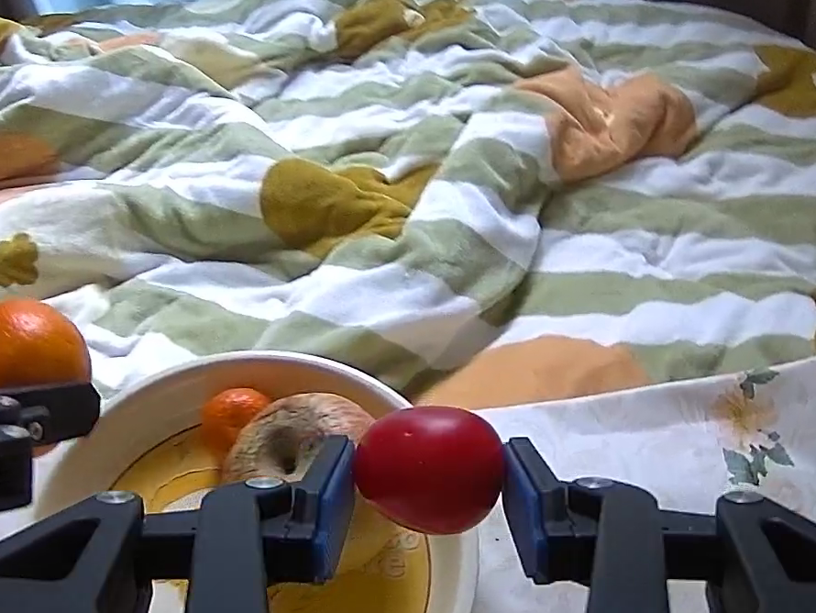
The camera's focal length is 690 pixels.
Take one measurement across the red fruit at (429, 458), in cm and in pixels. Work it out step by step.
Physical span: about 2.6 cm
Edges: (429, 406), (429, 534)
Span in pixels = 534 - 406 = 128 px
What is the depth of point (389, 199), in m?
0.671
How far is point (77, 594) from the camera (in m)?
0.062
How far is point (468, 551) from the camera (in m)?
0.239
